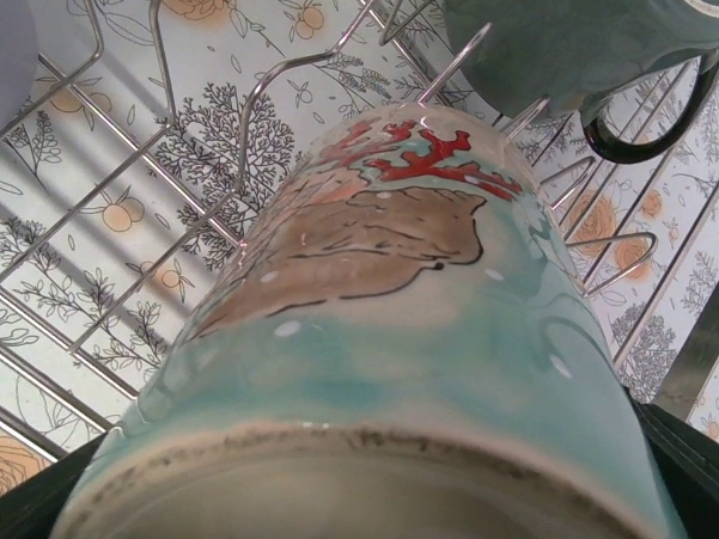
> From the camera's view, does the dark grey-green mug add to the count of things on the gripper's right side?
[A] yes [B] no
A
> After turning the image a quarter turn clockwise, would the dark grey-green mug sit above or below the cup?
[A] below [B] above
A
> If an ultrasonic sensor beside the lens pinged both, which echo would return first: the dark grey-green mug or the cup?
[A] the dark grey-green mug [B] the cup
B
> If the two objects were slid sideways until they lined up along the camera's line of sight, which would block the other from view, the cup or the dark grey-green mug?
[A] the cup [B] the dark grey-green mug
A
